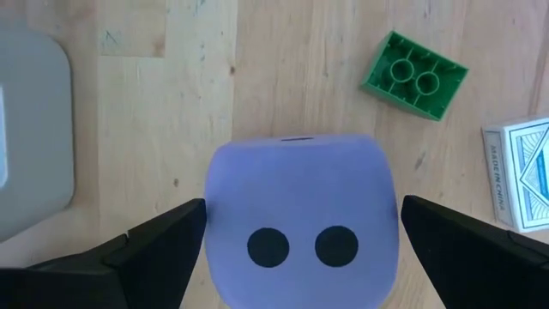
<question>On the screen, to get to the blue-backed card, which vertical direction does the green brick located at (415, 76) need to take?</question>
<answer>Down.</answer>
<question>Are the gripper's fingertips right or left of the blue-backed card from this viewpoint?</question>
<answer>Left.</answer>
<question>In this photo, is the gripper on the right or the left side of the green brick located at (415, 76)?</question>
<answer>Left.</answer>
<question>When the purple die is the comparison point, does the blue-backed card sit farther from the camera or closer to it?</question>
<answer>Farther.</answer>
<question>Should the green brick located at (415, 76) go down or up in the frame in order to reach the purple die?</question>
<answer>Down.</answer>
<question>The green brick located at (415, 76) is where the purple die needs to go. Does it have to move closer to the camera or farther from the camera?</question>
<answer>Farther.</answer>
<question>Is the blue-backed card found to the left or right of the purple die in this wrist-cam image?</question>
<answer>Right.</answer>
